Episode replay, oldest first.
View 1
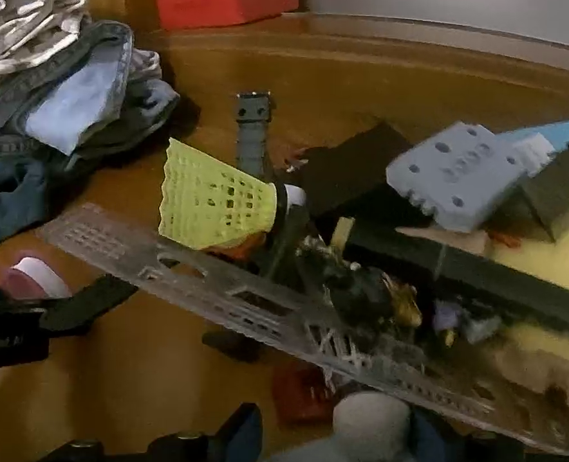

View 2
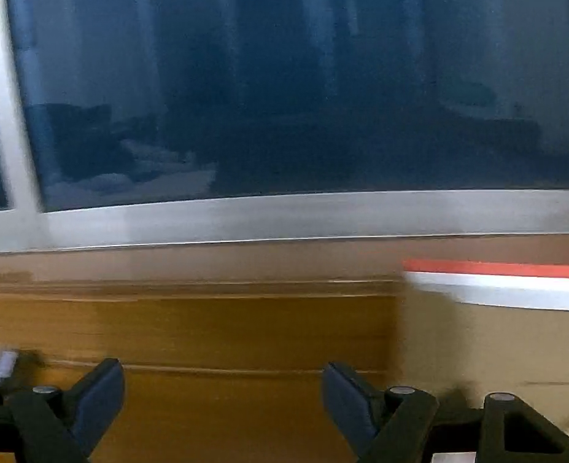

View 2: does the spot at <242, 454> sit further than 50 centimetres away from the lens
No.
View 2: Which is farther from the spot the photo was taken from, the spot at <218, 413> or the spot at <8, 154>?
The spot at <8, 154>.
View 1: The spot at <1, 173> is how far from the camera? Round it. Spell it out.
Thirty-three centimetres.
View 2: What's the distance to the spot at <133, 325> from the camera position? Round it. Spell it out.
Forty-one centimetres.
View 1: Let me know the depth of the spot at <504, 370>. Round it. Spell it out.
Sixteen centimetres.
